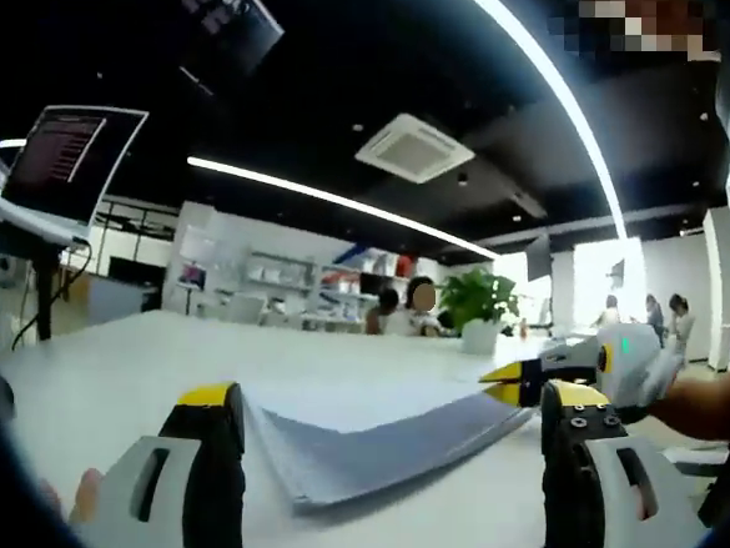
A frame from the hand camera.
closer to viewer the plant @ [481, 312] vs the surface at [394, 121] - The plant @ [481, 312]
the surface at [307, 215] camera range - 5.13 meters
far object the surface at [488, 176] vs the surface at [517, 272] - The surface at [517, 272]
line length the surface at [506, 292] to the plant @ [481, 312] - 0.12 meters
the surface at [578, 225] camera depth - 3.72 meters
